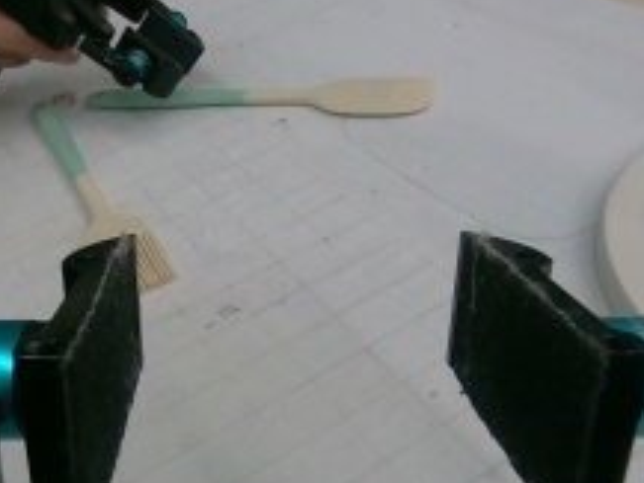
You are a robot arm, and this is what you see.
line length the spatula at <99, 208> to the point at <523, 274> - 10.0 inches
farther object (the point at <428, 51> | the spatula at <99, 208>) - the point at <428, 51>
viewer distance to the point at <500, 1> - 18.4 inches
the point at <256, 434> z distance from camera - 8.2 inches
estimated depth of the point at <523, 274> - 3.5 inches
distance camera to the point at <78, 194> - 12.7 inches
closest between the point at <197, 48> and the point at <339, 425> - the point at <339, 425>
